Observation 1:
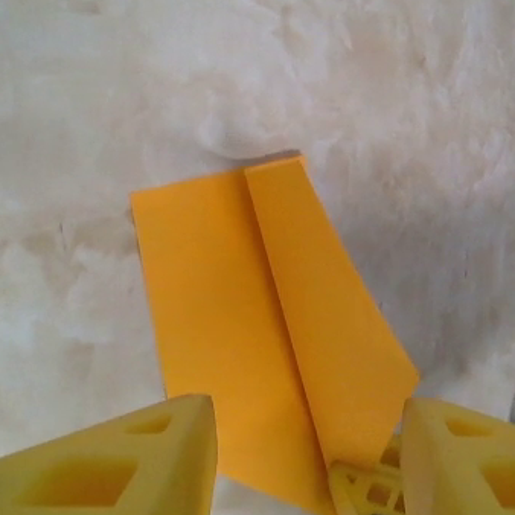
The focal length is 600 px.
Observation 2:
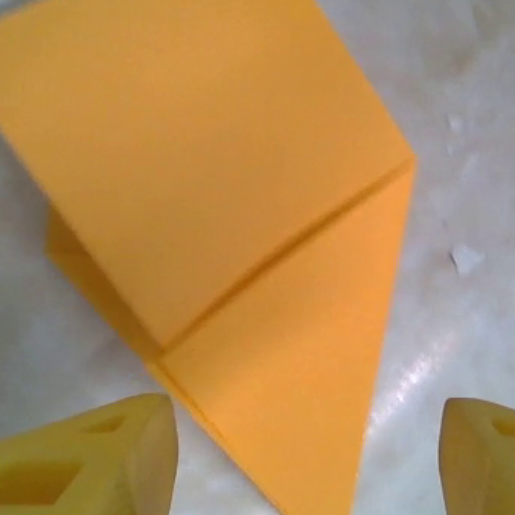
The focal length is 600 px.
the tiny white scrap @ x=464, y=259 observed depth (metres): 0.238
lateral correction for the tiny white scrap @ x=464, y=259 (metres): 0.062 to the right
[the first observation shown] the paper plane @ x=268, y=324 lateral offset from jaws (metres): 0.017 to the left
